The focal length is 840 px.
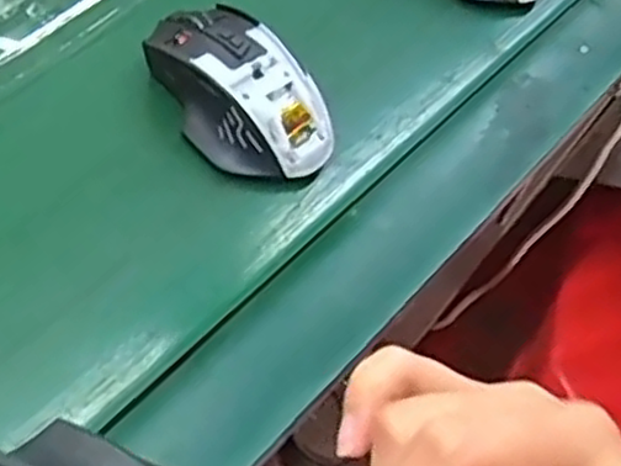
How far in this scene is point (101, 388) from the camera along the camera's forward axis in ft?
1.187

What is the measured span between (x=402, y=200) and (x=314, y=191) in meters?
0.045

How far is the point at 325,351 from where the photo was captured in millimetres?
410

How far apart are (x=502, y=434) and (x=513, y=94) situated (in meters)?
0.323

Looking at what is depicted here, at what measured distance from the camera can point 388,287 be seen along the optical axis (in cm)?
43.1

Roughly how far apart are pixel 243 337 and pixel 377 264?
82 millimetres

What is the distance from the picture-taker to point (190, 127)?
0.427 metres

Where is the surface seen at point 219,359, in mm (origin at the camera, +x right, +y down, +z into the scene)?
(-42, 56, 382)

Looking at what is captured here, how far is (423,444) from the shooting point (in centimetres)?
19.7

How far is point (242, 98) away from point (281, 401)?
14.6cm

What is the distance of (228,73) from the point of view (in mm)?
416

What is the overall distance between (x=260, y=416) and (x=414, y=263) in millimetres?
114

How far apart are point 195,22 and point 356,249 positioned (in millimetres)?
148

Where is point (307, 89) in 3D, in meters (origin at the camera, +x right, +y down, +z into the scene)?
(-0.002, -0.076, 0.439)

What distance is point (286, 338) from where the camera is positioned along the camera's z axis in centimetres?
40.0

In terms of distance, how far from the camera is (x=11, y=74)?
0.445 m

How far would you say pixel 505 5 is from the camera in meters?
0.546

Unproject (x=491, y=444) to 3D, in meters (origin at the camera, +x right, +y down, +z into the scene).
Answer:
(0.040, 0.048, 0.201)
